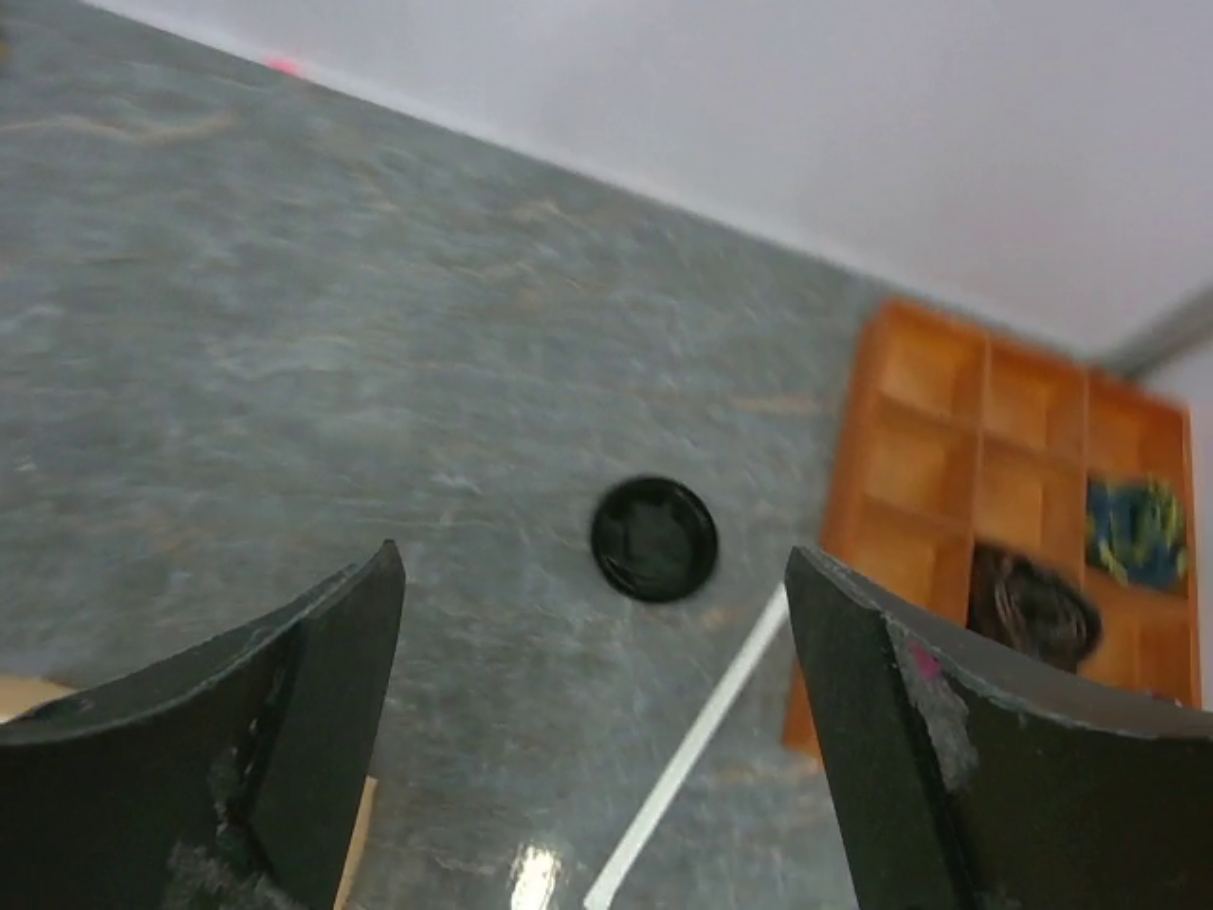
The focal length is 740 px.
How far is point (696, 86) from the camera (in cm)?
55.3
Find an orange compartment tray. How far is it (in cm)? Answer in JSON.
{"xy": [959, 455], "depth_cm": 56.2}
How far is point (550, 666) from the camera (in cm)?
48.4
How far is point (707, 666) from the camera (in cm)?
49.9
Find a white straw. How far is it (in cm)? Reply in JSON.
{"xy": [683, 764], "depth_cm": 47.2}
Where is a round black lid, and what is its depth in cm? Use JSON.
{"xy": [654, 539], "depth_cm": 52.1}
